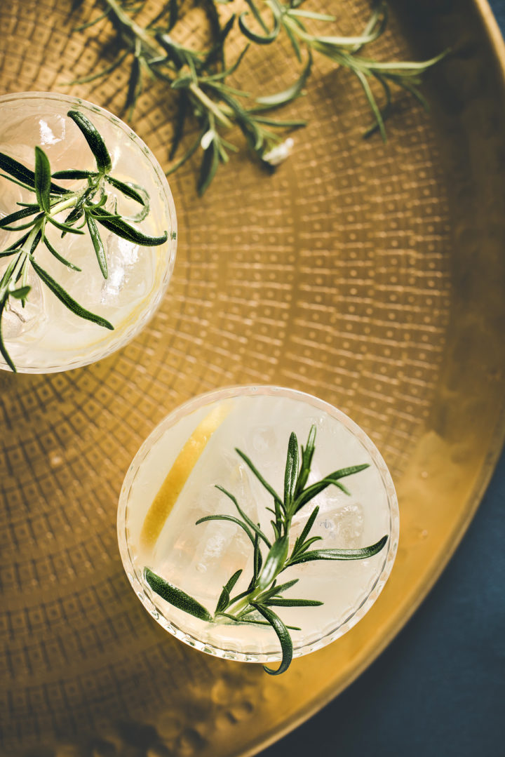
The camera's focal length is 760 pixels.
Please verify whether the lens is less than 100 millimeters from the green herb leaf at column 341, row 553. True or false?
False
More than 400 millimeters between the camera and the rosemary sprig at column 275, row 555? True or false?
False
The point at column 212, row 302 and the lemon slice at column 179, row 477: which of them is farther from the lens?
The point at column 212, row 302
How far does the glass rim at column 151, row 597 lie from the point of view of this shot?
Roughly 252 millimeters
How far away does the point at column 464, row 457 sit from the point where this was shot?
Roughly 296 millimeters
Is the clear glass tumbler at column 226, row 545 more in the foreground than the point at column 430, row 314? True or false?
True
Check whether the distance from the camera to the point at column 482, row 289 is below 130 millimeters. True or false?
False
